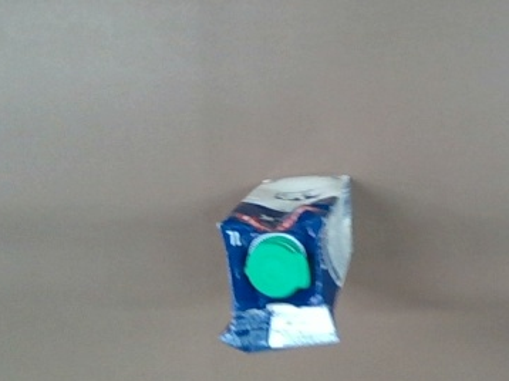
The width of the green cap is 3 cm.
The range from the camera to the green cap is 30 cm.
